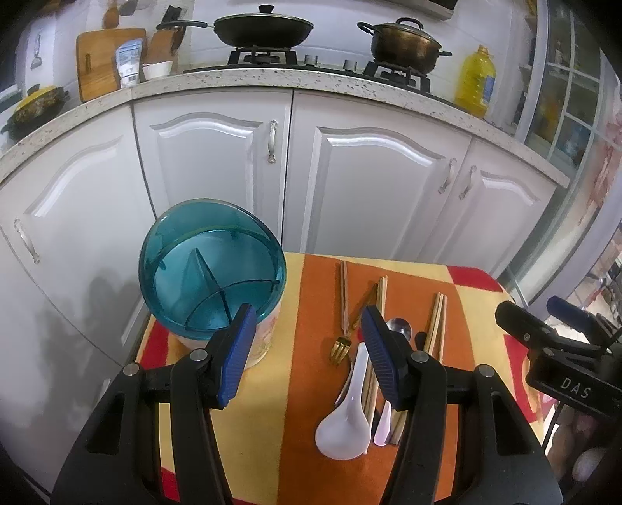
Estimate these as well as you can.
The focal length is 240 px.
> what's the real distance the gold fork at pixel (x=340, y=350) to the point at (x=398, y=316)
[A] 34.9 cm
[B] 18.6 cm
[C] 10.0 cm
[C]
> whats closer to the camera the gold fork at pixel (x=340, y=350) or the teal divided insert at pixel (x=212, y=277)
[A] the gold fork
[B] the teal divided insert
[B]
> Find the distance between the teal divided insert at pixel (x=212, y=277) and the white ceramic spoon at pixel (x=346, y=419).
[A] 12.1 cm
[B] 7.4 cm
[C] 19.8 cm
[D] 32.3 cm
[C]
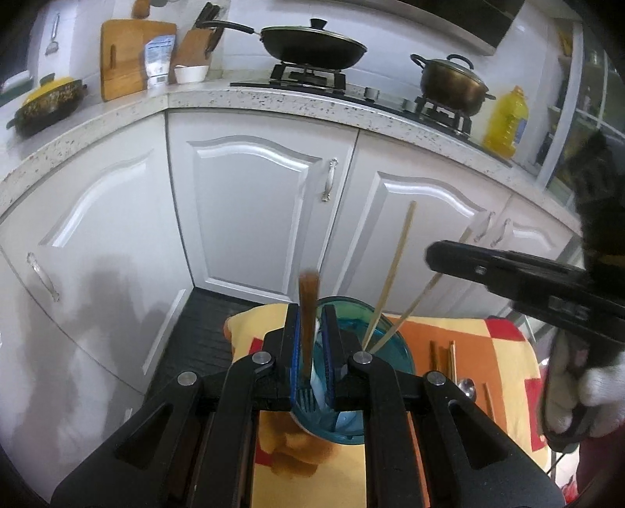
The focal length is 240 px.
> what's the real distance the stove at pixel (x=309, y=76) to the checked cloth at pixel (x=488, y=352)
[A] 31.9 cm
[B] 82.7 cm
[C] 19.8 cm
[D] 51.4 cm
[B]
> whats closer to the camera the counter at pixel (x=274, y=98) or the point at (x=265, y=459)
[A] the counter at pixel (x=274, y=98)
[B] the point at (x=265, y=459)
[B]
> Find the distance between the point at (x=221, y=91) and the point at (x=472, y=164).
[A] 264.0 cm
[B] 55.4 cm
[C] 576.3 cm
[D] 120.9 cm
[B]
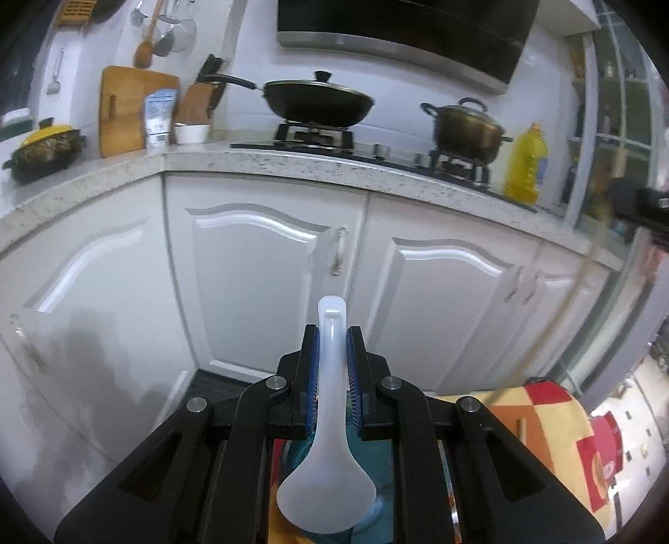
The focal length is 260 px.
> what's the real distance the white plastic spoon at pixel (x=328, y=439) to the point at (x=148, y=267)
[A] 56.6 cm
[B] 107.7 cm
[A]
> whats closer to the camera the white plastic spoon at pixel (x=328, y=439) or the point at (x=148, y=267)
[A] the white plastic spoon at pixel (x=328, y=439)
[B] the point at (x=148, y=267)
[A]
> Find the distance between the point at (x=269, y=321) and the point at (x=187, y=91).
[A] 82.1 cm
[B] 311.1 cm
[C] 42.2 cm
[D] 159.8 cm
[A]
